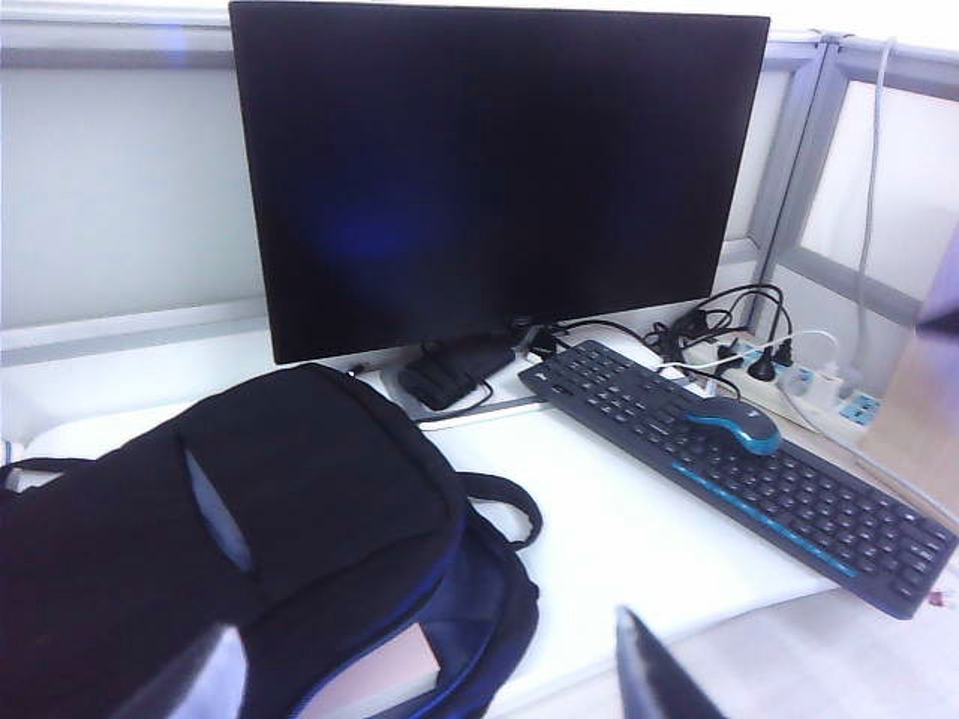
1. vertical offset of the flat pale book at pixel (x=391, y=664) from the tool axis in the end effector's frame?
I'd say 309 mm down.
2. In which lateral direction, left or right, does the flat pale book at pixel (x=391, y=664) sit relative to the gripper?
My answer: left.
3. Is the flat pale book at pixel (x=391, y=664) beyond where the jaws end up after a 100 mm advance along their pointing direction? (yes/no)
Yes
